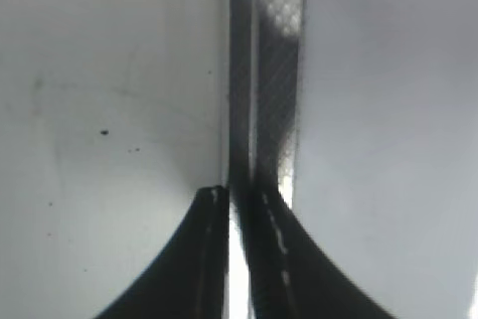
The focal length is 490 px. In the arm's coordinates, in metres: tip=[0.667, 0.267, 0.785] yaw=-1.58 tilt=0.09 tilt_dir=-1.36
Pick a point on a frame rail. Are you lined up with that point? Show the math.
Frame rail: pixel (277, 19)
Going straight down, the gripper lands at: (226, 201)
Gap right in the image ≈ 0.011 m
Gap up in the image ≈ 0.049 m
Image right, in the arm's axes = (cos(yaw), sin(yaw)) = (cos(-1.58), sin(-1.58)) = (-0.009, -1.000)
Image up, in the arm's axes = (-sin(yaw), cos(yaw)) = (1.000, -0.009)
Move = gap right · image right + gap up · image up = 0.011 · (-0.009, -1.000) + 0.049 · (1.000, -0.009) = (0.049, -0.011) m
New position = tip + move = (0.667, 0.267) + (0.049, -0.011) = (0.716, 0.256) m
Distance to move = √(0.049² + (-0.011)²) = 0.050 m
Lined up (within 0.02 m)? 0.050 ≥ 0.02, so no
